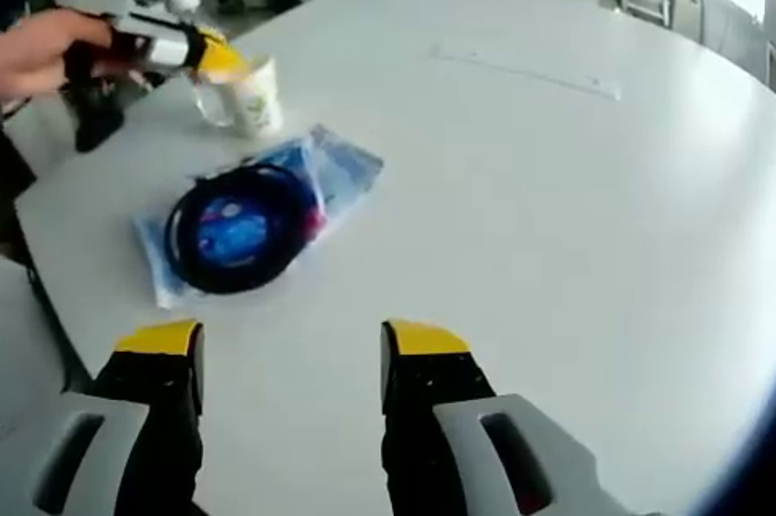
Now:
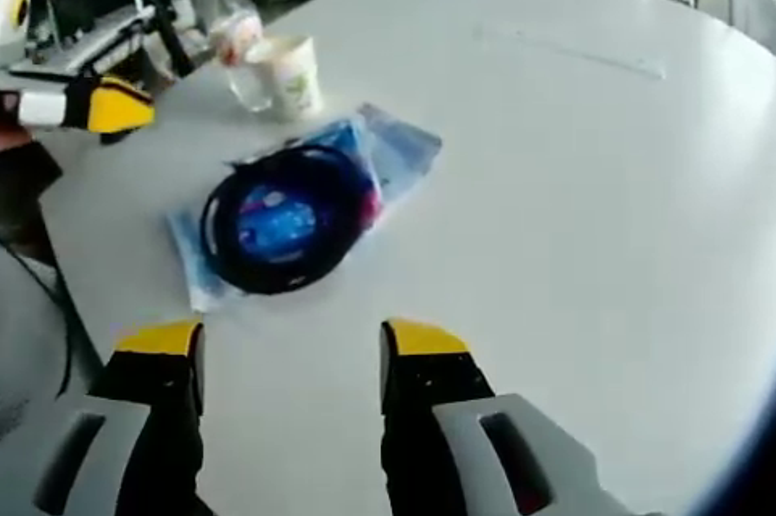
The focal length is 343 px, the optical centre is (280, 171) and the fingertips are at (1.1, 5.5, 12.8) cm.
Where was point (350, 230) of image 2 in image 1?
[296, 240]
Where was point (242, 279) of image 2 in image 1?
[201, 281]
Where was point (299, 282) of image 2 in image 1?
[250, 285]
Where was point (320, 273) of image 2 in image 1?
[268, 277]
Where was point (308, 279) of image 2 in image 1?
[258, 283]
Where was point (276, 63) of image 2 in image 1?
[237, 85]
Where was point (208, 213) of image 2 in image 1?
[173, 222]
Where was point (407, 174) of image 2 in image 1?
[351, 190]
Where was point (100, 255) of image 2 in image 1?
[75, 257]
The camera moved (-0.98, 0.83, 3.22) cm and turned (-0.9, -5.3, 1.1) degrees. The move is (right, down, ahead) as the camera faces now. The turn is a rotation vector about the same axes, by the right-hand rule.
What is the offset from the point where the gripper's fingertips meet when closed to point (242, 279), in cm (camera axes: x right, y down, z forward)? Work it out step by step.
Match in image 1: (201, 281)
Lens distortion: small
With the camera's turn undone = (201, 281) rotated by (0.9, 5.3, -1.1) degrees = (236, 274)
Disparity in x = 236 - 242 = -6 px, too small to triangulate
Estimated depth ~ 21.0 cm
Right of the camera ~ -2.4 cm
Down from the camera ~ 6.9 cm
Offset = (right, down, depth) - fingertips = (-2.4, 6.9, 21.0) - (1.1, 5.5, 12.8) = (-3.5, 1.4, 8.2) cm
Would the fingertips close on that exact spot? no
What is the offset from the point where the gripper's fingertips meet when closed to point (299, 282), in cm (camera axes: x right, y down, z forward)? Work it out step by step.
Match in image 1: (250, 285)
Lens distortion: too large to triangulate
Estimated depth ~ 20.1 cm
Right of the camera ~ 1.2 cm
Down from the camera ~ 6.8 cm
Offset = (right, down, depth) - fingertips = (1.2, 6.8, 20.1) - (1.1, 5.5, 12.8) = (0.1, 1.3, 7.3) cm
Would the fingertips close on that exact spot? no
